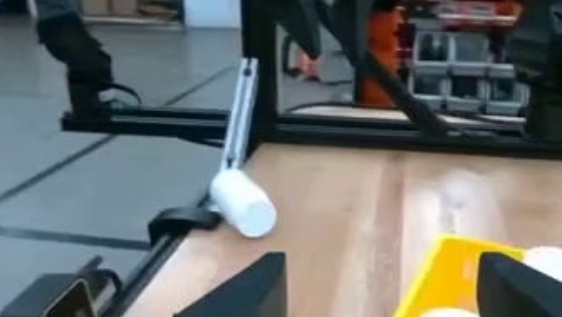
Query: What is the depth value of pixel (31, 188)?
(A) 2.7 m
(B) 4.5 m
(C) 7.5 m
Result: A
Query: i need the depth for pixel (47, 208)
(A) 2.5 m
(B) 1.2 m
(C) 10.9 m
(D) 5.2 m
Result: A
Query: Ranking pixel (312, 109) and pixel (185, 161) by distance from the camera, which comes out farther?
(A) pixel (312, 109)
(B) pixel (185, 161)
Result: B
